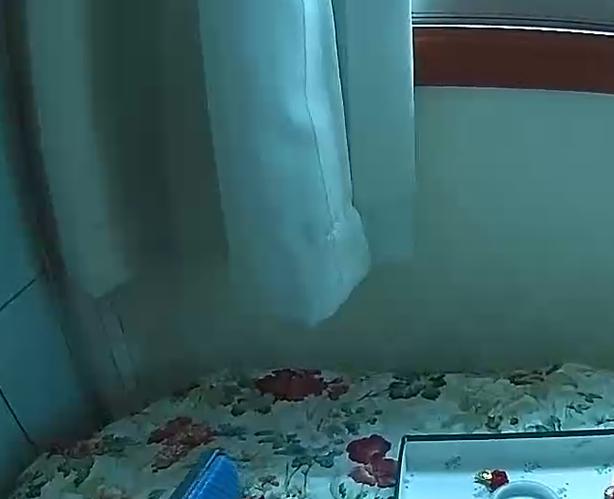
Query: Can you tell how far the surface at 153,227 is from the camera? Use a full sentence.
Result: The z-distance from the camera to the surface at 153,227 is 70.0 centimeters.
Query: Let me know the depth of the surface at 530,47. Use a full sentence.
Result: The surface at 530,47 is at a depth of 60.2 centimeters.
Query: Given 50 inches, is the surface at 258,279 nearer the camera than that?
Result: yes
